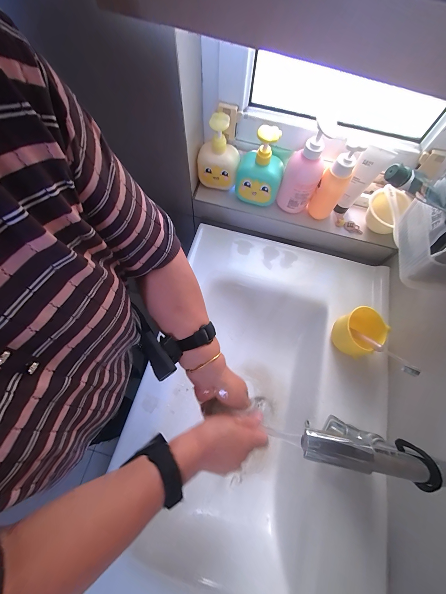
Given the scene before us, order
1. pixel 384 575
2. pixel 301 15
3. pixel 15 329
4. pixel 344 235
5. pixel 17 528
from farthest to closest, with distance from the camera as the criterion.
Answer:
pixel 344 235 → pixel 384 575 → pixel 301 15 → pixel 17 528 → pixel 15 329

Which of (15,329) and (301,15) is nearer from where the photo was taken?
(15,329)

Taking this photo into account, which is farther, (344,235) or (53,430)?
(344,235)

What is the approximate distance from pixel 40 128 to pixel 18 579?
34.9 cm

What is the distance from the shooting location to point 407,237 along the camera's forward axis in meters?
0.421

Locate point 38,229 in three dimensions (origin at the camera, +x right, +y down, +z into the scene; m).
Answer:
(-0.136, -0.050, 0.178)

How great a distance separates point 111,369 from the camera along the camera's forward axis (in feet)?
1.032

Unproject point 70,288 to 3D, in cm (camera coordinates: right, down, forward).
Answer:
(-13.7, -0.8, 21.7)

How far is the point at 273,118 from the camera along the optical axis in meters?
0.498

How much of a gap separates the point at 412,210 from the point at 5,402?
600mm

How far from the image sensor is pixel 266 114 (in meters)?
0.498

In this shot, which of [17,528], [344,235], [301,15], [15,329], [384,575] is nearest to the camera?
[15,329]

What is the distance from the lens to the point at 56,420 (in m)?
0.233

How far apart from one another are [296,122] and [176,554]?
2.791ft

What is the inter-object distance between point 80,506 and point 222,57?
66.0 centimetres

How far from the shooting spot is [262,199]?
0.582m

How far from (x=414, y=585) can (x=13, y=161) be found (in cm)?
71.5

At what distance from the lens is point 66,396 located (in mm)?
238

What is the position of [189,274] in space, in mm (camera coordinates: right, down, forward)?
(-50, -33, 359)

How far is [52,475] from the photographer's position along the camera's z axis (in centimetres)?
25.3

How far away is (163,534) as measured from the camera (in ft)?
1.453

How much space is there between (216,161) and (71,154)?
1.345 ft

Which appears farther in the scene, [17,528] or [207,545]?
[207,545]
